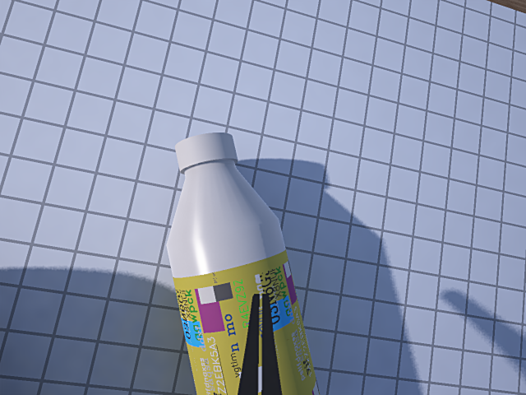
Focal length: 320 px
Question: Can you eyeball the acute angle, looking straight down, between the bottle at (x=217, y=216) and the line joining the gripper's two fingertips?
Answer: About 76 degrees.

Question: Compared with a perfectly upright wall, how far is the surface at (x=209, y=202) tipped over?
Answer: About 60 degrees.

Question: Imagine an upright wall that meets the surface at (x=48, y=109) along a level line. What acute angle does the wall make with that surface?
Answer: About 90 degrees.

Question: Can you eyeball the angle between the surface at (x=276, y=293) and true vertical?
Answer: About 58 degrees.

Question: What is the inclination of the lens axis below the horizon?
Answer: About 78 degrees.

